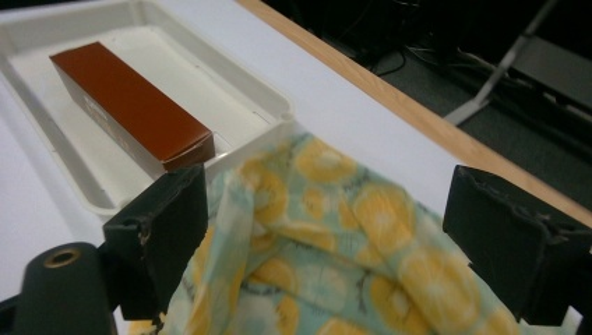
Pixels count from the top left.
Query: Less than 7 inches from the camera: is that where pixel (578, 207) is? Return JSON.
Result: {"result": false}
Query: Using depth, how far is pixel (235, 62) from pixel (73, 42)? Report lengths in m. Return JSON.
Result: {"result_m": 0.226}
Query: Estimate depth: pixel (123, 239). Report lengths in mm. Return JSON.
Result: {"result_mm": 61}
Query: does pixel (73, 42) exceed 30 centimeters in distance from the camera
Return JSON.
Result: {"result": true}
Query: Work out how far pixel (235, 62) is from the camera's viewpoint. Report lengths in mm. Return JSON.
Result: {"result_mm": 350}
